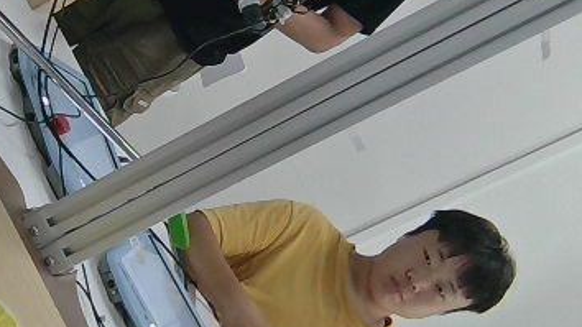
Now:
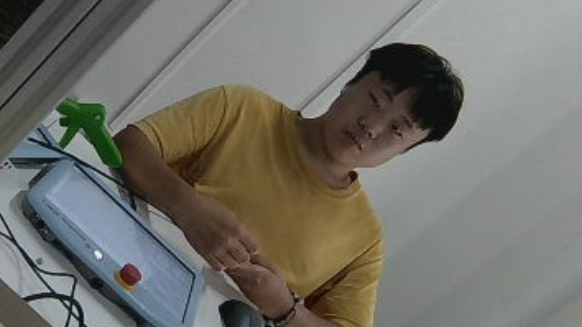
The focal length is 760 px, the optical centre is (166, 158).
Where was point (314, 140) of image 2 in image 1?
[361, 277]
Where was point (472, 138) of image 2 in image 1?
[501, 316]
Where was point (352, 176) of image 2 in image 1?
[387, 321]
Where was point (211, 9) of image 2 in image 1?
hidden
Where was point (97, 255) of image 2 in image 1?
out of view
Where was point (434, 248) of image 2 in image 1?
out of view
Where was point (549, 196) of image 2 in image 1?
out of view
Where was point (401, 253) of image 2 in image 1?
out of view
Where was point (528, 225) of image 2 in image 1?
out of view
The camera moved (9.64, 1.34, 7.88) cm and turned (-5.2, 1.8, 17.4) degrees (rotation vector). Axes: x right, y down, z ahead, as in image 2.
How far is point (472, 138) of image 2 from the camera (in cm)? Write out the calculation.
Same point in image 1: (501, 316)
Lens distortion: small
With the camera's turn undone = (501, 316) rotated by (5.2, -1.8, -17.4) degrees = (491, 144)
Shift in x = 491 - 472 = 19 px
Pixels from centre = 491 - 166 = 325 px
Depth = (focal length * move right - pixels from centre * move ahead) / shift = (760 * 9.64 - 325 * 7.88) / 19 = (7326.4 - 2561) / 19 = 4765.4 / 19 = 250.8 cm
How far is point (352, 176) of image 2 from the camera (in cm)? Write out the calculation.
Same point in image 1: (387, 321)
Lens distortion: small
With the camera's turn undone = (387, 321) rotated by (5.2, -1.8, -17.4) degrees = (387, 182)
Shift in x = 387 - 352 = 35 px
Pixels from centre = 387 - 166 = 221 px
Depth = (focal length * move right - pixels from centre * move ahead) / shift = (760 * 9.64 - 221 * 7.88) / 35 = (7326.4 - 1741.48) / 35 = 5584.92 / 35 = 159.6 cm
